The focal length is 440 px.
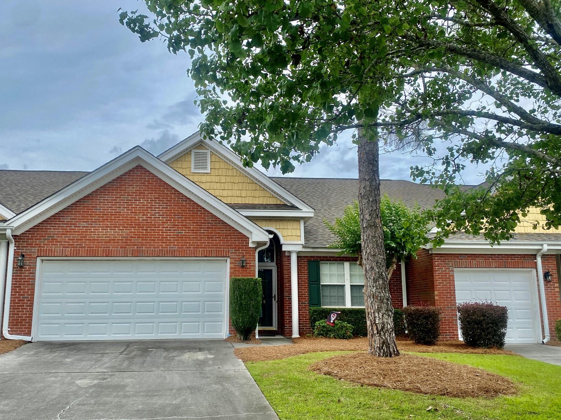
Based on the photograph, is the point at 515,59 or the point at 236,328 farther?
the point at 236,328

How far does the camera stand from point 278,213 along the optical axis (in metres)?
14.4

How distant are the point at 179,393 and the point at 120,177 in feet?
24.7

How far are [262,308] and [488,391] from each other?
8722mm

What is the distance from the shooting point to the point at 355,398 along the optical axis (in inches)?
245

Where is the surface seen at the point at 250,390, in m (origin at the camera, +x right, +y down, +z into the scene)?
(-0.48, 2.84, 6.81)

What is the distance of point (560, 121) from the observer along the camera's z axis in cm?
768

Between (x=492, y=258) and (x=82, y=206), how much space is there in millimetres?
12752

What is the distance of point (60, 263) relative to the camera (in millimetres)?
11811

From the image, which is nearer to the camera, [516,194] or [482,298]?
[516,194]

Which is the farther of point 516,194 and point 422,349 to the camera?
point 422,349

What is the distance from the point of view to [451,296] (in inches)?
553

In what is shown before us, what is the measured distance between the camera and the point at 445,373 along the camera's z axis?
733 centimetres

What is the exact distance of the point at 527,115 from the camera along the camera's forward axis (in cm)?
566

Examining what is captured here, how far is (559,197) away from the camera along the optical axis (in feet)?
22.1

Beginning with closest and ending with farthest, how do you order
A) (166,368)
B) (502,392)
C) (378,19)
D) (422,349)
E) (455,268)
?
(378,19) → (502,392) → (166,368) → (422,349) → (455,268)

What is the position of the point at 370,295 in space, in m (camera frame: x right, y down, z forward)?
(1.80, 1.73, 8.93)

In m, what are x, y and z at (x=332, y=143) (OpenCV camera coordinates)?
(0.77, -1.00, 6.75)

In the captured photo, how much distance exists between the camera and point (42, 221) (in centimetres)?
1175

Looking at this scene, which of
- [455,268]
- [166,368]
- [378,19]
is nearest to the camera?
[378,19]

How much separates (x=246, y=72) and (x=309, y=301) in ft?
35.5

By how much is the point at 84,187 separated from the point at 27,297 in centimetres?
334

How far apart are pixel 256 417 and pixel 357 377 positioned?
2.25 metres
